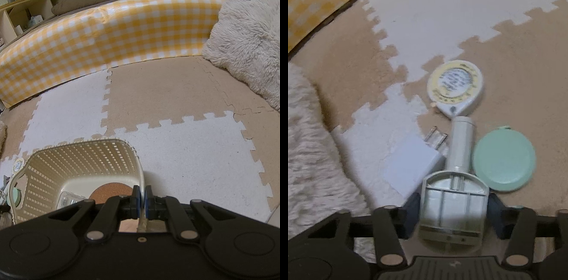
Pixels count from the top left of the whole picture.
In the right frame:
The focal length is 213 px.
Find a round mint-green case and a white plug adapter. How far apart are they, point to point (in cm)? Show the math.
Round mint-green case: at (505, 158), depth ≈ 16.2 cm
White plug adapter: at (414, 165), depth ≈ 16.7 cm
Difference in the image plane ≈ 7.1 cm
Depth difference = 16.7 - 16.2 = 0.5 cm
Total distance = sqrt(difference in the image plane^2 + depth difference^2) = sqrt(7.1^2 + 0.5^2) = 7.1 cm
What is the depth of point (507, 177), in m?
0.157
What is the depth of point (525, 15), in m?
0.209
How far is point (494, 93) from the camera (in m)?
0.191
